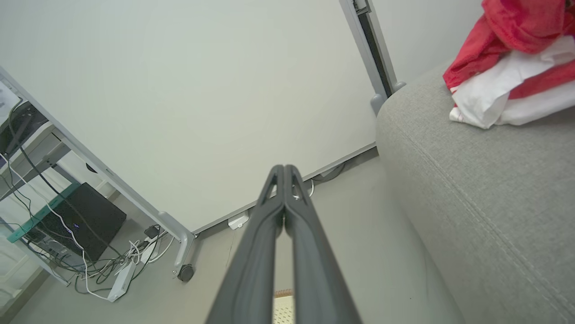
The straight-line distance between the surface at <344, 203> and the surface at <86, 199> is 215.5 centimetres.
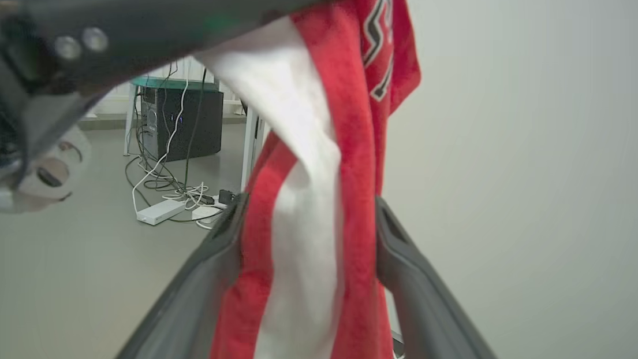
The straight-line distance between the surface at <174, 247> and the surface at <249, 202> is 108.0 centimetres.
